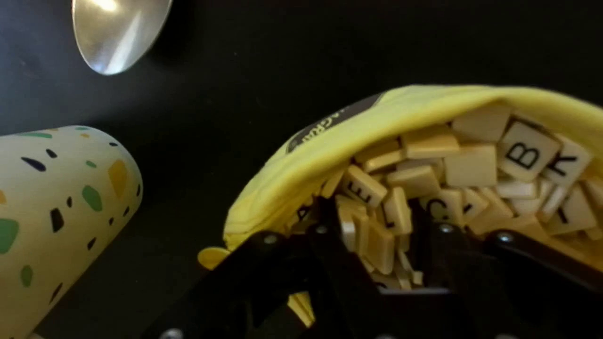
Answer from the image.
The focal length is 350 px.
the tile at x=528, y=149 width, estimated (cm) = 2
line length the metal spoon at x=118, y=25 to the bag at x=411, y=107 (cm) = 12
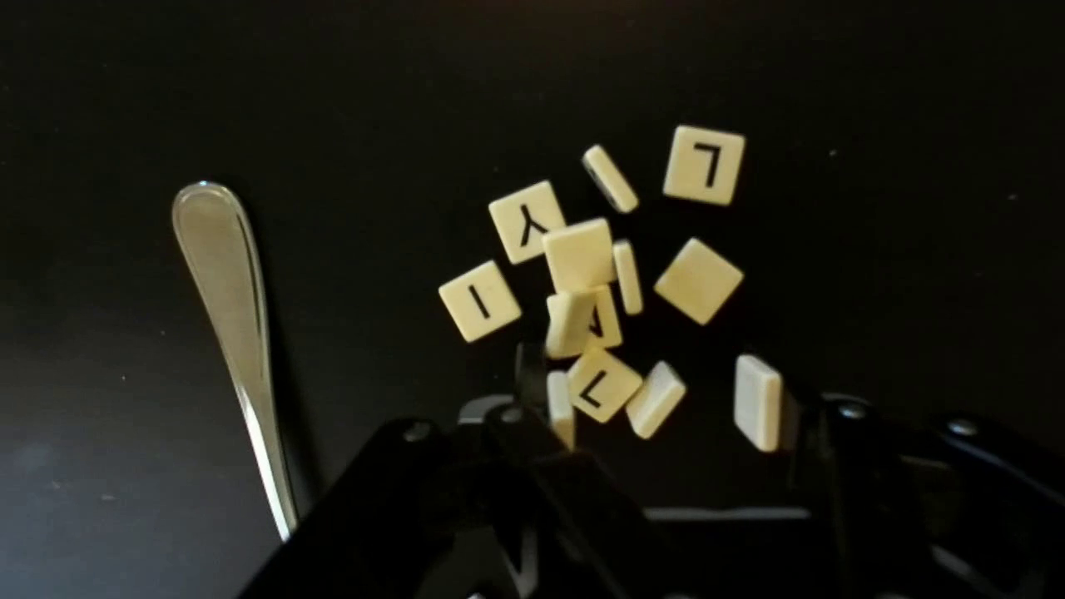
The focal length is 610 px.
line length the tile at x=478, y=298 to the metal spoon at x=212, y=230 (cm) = 8
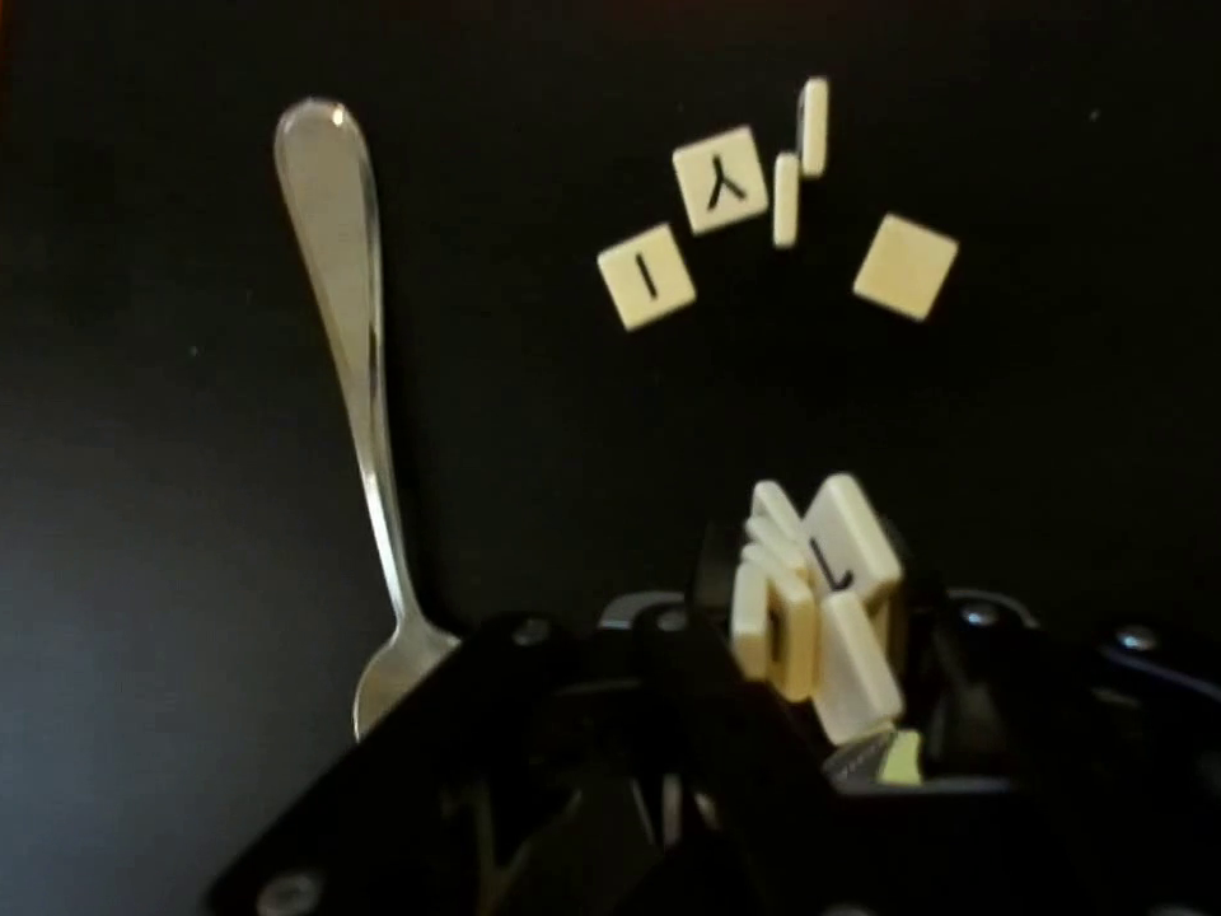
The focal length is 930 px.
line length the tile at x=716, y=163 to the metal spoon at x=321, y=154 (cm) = 10
